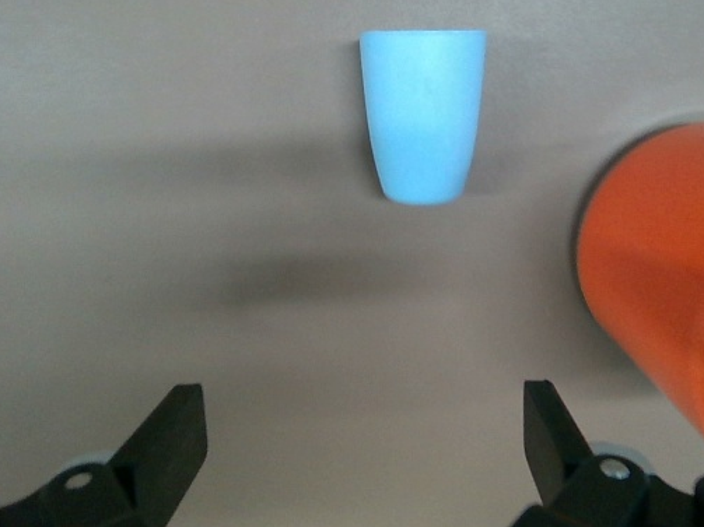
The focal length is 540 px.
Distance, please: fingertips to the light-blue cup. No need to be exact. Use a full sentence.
The Euclidean distance from the gripper fingertips to the light-blue cup is 0.19 m.
